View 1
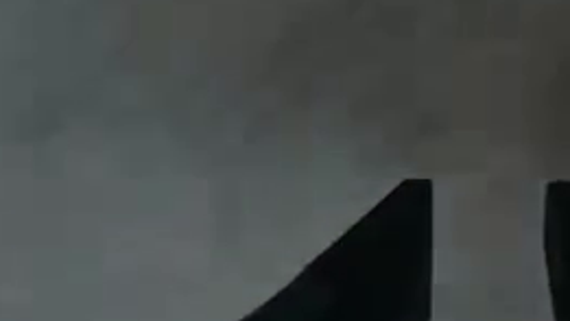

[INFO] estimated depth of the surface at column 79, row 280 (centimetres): 15.1
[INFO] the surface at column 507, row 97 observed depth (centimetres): 11.3
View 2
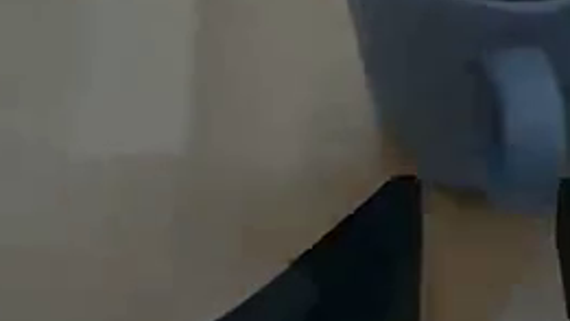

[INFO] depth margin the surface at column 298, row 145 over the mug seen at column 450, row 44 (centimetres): 9.8
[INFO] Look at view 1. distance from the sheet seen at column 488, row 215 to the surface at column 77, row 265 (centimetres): 8.0
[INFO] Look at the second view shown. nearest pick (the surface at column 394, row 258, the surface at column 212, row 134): surface at column 394, row 258
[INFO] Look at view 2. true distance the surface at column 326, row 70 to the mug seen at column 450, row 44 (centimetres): 11.6
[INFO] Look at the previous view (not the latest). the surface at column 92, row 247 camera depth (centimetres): 14.7
